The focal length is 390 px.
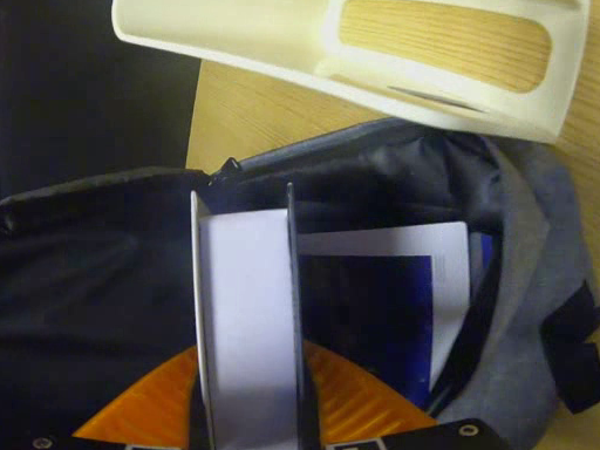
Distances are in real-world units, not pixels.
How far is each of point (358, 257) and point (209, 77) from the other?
0.43m

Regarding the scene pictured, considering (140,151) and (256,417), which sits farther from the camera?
(140,151)

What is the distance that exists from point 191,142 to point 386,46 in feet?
1.31

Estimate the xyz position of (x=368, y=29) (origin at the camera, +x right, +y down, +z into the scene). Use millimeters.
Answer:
(60, -169, 254)

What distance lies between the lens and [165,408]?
0.312ft

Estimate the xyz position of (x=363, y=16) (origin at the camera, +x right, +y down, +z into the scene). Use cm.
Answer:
(5.8, -18.3, 25.2)

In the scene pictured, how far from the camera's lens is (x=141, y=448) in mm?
67

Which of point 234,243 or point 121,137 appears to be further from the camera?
point 121,137

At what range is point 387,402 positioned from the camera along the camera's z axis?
9.9 cm

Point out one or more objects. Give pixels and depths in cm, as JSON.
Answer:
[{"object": "open schoolbag", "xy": [518, 278], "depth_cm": 11.5}]

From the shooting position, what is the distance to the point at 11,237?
0.500 feet

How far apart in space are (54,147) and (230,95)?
25.6 cm

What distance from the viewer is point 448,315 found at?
0.18 meters

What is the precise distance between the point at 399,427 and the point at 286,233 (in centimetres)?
7.6

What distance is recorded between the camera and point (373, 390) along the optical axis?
10.8cm

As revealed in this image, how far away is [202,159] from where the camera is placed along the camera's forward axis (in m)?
0.55

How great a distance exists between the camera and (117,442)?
68mm
